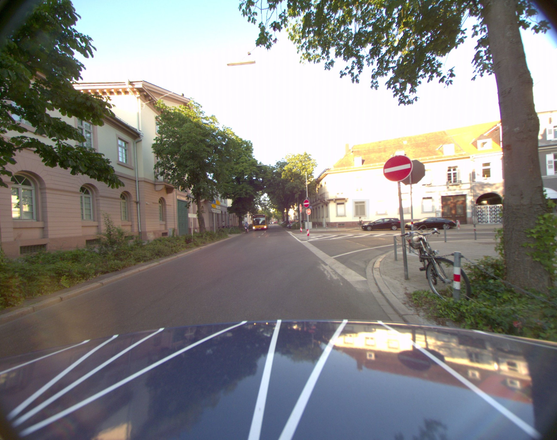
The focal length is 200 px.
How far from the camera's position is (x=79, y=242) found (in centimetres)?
1166

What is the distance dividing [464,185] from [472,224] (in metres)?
4.82

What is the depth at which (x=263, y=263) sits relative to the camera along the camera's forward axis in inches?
304

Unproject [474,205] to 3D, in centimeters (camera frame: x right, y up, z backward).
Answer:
(2337, 202, -2351)

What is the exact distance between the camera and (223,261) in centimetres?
859

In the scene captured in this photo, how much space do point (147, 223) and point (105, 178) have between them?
1285cm

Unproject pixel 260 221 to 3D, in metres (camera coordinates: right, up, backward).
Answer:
(-4.12, 0.18, -41.62)

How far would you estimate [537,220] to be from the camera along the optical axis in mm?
2363

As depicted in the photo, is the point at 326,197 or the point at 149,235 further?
the point at 326,197

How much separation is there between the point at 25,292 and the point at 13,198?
894 cm

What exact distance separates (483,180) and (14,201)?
39.6 meters

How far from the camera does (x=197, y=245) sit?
13441 mm

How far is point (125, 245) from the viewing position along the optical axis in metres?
9.25

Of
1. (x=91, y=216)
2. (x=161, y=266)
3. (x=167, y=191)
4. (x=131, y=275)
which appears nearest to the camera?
(x=131, y=275)

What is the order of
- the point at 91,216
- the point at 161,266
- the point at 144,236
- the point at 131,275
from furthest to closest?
the point at 144,236 > the point at 91,216 > the point at 161,266 > the point at 131,275

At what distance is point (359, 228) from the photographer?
26.3 meters

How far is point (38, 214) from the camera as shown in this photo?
10029 mm

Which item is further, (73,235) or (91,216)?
(91,216)

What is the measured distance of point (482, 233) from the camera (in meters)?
15.2

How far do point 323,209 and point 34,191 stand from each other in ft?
103

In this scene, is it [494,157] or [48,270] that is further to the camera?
[494,157]

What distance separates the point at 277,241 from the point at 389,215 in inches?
762

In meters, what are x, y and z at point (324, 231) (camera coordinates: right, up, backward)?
(5.97, -1.23, -25.98)
